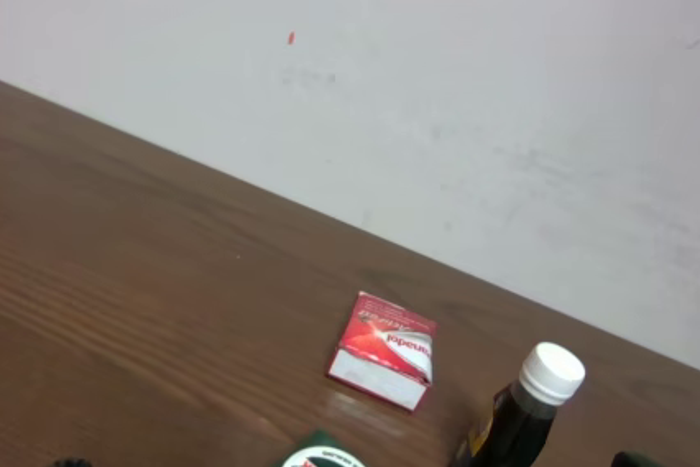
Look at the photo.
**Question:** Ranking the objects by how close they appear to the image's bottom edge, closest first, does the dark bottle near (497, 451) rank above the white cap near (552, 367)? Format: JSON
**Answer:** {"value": "yes"}

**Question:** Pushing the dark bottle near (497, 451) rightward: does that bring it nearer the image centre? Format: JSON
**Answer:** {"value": "no"}

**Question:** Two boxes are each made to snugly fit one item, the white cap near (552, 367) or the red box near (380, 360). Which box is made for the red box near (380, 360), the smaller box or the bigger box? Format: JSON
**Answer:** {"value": "the bigger box"}

